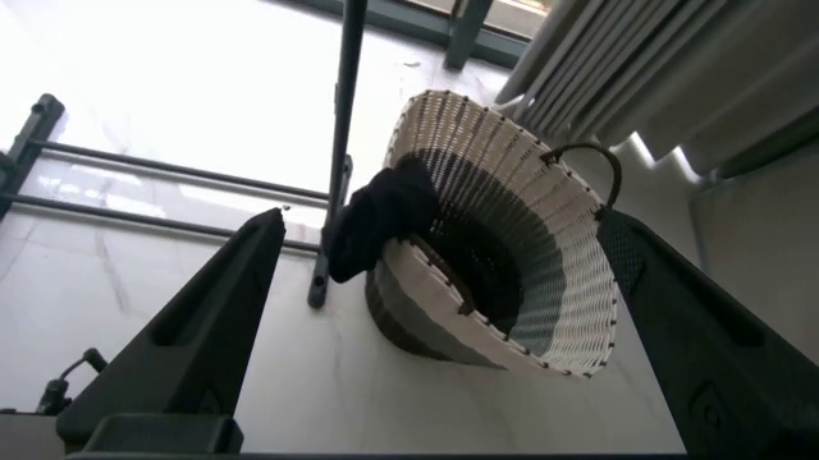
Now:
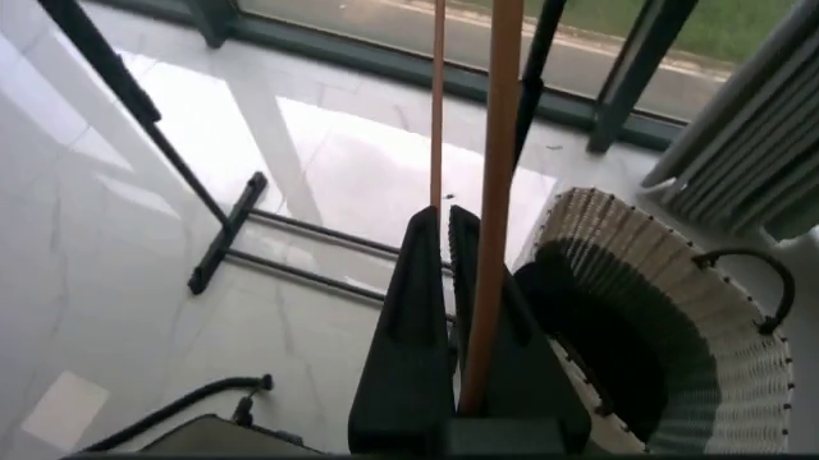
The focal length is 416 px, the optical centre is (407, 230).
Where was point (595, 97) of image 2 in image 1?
[449, 11]
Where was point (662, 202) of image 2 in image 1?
[514, 117]
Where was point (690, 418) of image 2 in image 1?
[542, 307]
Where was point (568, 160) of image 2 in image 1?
[426, 77]
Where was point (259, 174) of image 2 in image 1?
[48, 97]
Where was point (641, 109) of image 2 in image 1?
[491, 24]
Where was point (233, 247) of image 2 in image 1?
[24, 192]
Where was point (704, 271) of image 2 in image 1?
[550, 168]
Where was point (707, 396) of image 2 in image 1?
[555, 285]
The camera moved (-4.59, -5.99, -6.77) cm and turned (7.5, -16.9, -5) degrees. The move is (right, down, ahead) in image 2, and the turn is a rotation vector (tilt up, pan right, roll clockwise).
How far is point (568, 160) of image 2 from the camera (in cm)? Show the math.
Match in image 1: (426, 77)
Lens distortion: small
Without the rotation = (426, 77) rotated by (-7.5, 16.9, 5) degrees = (563, 137)
Parallax in y = 137 - 160 = -23 px
Pixels from centre = 137 - 230 = -93 px
Depth = (focal length * move down - pixels from centre * move ahead) / parallax = (416 * (-5.99) - (-93) * (-6.77)) / (-23) = (-2491.84 - 629.61) / (-23) = -3121.45 / (-23) = 135.7 cm
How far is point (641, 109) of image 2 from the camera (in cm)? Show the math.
Match in image 1: (491, 24)
Lens distortion: small
Without the rotation = (491, 24) rotated by (-7.5, 16.9, 5) degrees = (639, 83)
Parallax in y = 83 - 109 = -26 px
Pixels from centre = 83 - 230 = -147 px
Depth = (focal length * move down - pixels from centre * move ahead) / parallax = (416 * (-5.99) - (-147) * (-6.77)) / (-26) = (-2491.84 - 995.19) / (-26) = -3487.03 / (-26) = 134.1 cm
